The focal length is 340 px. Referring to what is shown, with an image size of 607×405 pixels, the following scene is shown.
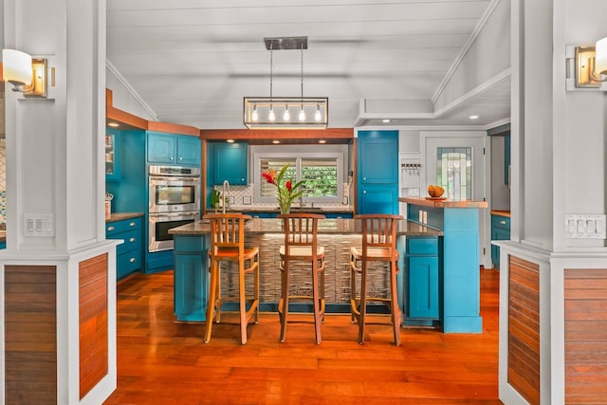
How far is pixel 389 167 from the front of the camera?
5.39 meters

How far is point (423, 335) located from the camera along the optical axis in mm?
2912

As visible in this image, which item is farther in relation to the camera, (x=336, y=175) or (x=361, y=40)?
(x=336, y=175)

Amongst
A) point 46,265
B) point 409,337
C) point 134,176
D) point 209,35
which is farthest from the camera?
point 134,176

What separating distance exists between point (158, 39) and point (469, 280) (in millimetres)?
3952

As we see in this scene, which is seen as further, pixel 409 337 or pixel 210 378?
pixel 409 337

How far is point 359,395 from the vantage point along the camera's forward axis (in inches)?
79.9

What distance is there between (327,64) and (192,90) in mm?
2054

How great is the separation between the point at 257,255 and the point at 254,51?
2418 mm

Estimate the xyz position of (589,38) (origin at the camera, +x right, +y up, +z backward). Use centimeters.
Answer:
(134, 77, -160)

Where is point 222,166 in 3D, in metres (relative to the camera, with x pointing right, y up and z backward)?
(-1.39, 0.62, -5.84)

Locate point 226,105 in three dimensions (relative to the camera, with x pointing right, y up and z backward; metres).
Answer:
(-1.21, 1.51, -5.32)

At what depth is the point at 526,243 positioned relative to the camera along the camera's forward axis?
180 cm

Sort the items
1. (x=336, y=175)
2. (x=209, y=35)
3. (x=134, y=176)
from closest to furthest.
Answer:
1. (x=209, y=35)
2. (x=134, y=176)
3. (x=336, y=175)

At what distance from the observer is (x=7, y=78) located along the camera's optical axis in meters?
1.55

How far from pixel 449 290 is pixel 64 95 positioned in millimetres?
3054

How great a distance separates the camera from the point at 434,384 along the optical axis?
2.16 metres

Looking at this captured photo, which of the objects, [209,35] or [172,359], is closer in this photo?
[172,359]

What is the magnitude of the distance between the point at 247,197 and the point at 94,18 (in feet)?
14.2

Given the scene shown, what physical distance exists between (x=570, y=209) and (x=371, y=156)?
3864 millimetres

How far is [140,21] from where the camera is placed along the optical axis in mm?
3383

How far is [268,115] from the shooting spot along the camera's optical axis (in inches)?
144

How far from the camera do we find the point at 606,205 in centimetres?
162
